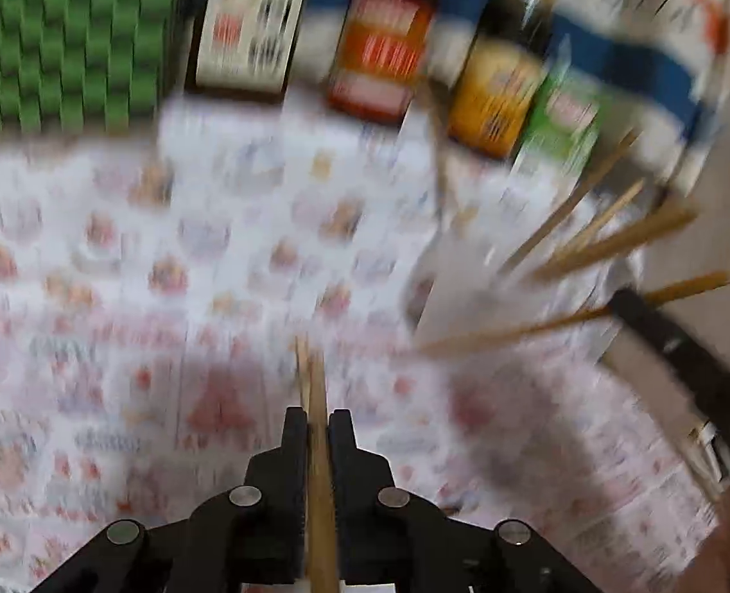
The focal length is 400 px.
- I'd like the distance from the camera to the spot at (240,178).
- 229 millimeters.
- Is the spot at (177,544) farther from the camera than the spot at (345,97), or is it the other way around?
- The spot at (345,97).
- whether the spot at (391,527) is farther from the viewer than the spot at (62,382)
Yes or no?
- No.
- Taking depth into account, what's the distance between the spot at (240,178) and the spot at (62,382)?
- 169 millimeters.
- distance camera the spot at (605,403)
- 338 millimeters.
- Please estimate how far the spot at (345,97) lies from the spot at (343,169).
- 60 millimeters.
